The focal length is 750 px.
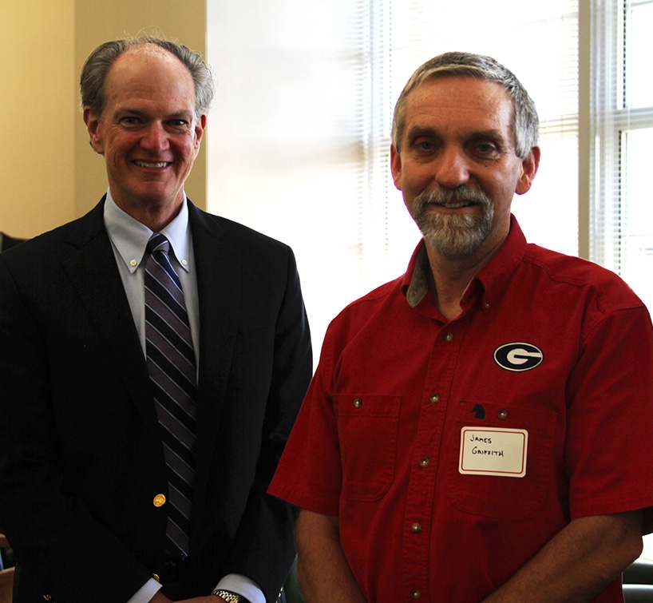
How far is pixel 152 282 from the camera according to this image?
5.76 ft

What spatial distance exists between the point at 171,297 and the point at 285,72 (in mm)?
2313

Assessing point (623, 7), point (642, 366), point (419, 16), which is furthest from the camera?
point (419, 16)

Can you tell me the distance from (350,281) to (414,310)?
265cm

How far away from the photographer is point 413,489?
1.38 meters

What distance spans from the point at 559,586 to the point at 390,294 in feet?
2.20

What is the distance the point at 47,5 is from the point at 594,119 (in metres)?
2.77

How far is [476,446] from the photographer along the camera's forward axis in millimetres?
1331

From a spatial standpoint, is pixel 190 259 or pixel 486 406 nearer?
pixel 486 406

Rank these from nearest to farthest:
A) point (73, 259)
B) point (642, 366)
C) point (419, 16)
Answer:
point (642, 366) < point (73, 259) < point (419, 16)

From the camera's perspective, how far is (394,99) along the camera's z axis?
13.6 feet

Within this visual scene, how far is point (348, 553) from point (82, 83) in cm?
128

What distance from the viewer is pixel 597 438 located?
126cm

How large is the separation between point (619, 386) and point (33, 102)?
3599 mm

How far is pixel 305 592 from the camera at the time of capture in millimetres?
1521

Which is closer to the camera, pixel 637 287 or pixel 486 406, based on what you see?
pixel 486 406

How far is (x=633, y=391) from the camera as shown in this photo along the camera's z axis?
1.25 metres

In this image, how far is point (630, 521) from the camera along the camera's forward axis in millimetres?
1245

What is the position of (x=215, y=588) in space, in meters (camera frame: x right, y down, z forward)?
(-0.25, 0.64, 1.68)

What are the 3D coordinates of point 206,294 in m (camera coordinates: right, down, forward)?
(-0.29, -0.02, 1.79)

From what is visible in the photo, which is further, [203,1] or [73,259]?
[203,1]

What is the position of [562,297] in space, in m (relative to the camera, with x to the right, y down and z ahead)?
(0.43, -0.01, 1.38)

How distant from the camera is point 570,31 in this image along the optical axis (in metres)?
3.49
